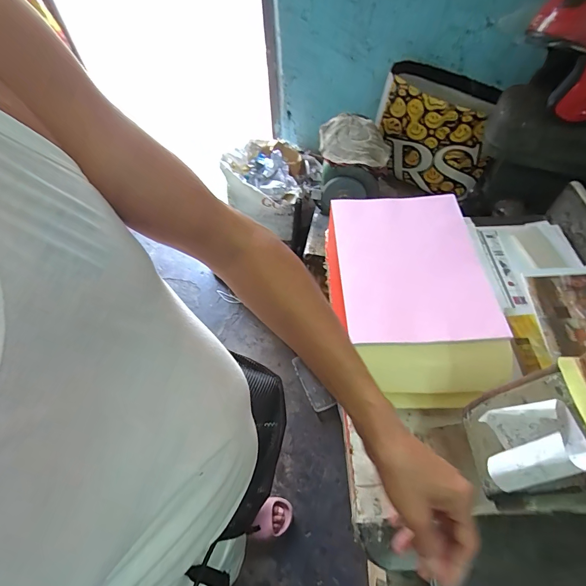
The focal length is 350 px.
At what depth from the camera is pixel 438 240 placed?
555mm

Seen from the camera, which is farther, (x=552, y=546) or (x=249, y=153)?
(x=249, y=153)

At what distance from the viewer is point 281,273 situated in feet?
1.094

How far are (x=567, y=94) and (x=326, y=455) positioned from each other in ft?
4.136

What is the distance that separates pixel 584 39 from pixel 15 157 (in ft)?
2.962

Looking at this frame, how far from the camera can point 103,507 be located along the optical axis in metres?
0.193

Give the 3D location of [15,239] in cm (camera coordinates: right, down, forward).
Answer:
(-12.9, -2.5, 16.4)

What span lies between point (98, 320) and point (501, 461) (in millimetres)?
337

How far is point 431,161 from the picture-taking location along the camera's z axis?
3.413 ft

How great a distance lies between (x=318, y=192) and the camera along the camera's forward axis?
97.1 centimetres

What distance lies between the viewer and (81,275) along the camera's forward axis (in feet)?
0.628

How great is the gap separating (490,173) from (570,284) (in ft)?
1.197

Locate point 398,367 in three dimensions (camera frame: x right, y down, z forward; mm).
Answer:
(140, 99, 471)

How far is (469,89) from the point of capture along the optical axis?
1.002 m

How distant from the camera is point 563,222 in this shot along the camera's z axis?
0.729 metres

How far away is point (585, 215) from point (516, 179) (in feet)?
0.608

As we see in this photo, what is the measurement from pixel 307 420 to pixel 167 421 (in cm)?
122.7

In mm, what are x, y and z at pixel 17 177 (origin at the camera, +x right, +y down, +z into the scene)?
(-133, -56, 170)

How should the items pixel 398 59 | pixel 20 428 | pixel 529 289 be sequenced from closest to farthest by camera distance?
pixel 20 428 < pixel 529 289 < pixel 398 59

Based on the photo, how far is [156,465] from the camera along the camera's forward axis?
24.4 centimetres

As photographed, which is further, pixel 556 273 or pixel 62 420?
pixel 556 273

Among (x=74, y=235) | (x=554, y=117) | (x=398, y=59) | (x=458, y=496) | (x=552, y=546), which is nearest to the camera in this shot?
(x=74, y=235)

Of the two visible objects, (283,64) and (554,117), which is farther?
(283,64)
